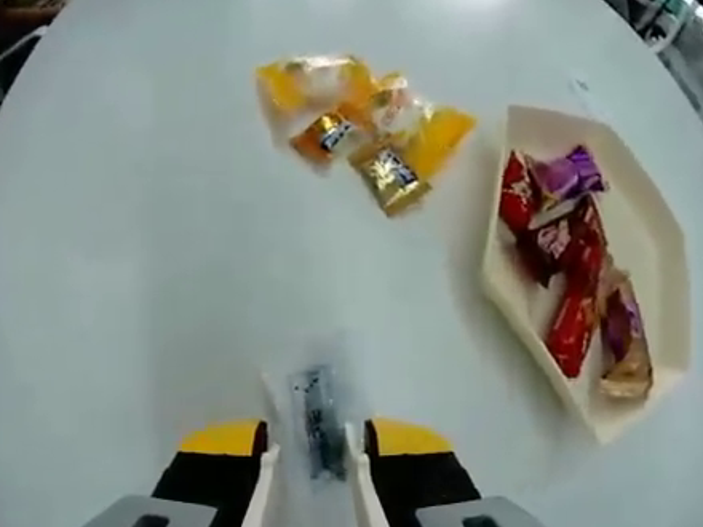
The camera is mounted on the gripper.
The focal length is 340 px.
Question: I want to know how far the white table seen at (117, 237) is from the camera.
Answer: 5.9 inches.

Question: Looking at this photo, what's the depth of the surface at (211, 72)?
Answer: 7.7 inches.

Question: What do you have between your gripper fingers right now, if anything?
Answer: A small clear packet with something dark inside is between my gripper fingers.

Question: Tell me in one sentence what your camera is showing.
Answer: My gripper is over a white table with small wrapped items on it, some in a loose group and others in a cream tray.

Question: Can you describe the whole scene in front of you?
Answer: I'm looking down at a white table with a curved edge. A group of yellow, orange and gold wrapped items lies near the top, and a cream angular tray on the right holds red, purple and tan wrapped ones. My gripper's fingers are at the bottom, with a clear packet between them.

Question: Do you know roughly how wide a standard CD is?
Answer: A standard CD is 12 centimetres across.

